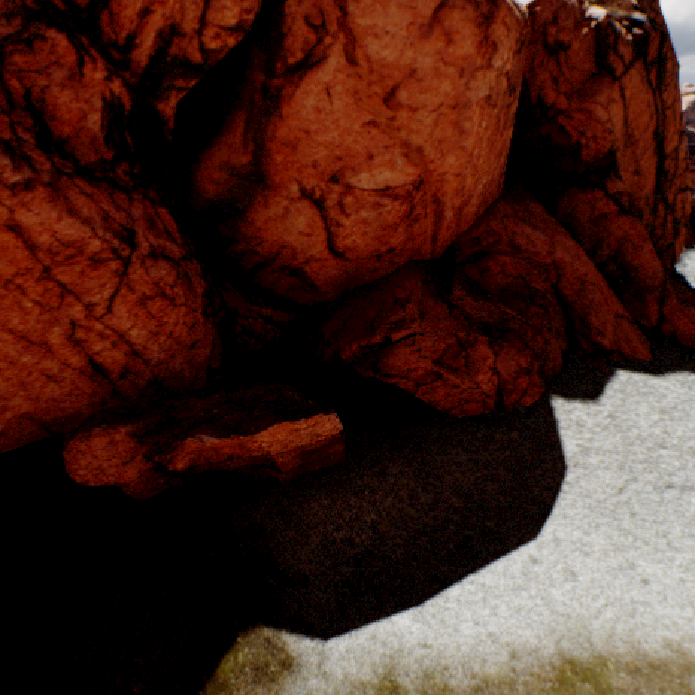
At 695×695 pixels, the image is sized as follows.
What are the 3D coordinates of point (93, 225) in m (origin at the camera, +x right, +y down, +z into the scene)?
(-6.34, -2.99, 11.82)

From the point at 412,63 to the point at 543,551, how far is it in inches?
573

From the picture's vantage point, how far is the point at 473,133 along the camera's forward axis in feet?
54.5

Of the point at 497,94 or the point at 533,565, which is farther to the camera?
the point at 497,94

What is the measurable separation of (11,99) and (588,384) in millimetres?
17904

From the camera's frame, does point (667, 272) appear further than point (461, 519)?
Yes

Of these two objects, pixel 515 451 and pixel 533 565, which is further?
pixel 515 451

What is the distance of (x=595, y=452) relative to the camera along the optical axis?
1338cm

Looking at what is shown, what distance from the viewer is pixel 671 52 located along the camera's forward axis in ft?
79.9

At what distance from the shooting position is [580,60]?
21.5 meters

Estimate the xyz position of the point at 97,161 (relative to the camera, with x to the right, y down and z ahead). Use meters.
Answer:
(-6.72, -4.94, 12.82)

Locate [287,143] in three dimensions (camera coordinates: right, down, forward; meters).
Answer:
(-1.95, -6.42, 15.40)

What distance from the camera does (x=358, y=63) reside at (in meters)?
15.1

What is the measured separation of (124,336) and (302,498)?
251 inches

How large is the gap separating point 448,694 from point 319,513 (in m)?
4.18

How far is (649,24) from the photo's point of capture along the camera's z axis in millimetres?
23180

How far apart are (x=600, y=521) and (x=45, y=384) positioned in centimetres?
1415

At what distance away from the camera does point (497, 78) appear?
1662cm

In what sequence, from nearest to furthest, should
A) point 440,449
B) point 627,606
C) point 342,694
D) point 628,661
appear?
1. point 342,694
2. point 628,661
3. point 627,606
4. point 440,449

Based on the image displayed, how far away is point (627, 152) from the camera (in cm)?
2331

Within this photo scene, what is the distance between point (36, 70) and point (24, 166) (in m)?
2.66

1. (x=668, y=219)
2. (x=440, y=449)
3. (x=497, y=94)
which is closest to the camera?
(x=440, y=449)

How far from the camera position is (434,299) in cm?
1581
